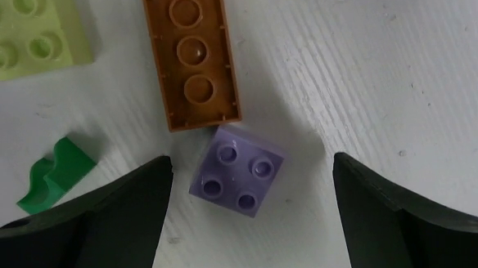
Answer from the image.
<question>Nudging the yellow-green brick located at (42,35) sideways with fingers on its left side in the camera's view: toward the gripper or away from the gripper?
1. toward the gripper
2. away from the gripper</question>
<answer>1</answer>
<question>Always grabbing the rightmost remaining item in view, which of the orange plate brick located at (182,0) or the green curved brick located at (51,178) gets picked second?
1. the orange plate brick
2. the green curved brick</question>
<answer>2</answer>
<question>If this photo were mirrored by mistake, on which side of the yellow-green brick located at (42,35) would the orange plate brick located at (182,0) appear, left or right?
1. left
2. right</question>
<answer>1</answer>
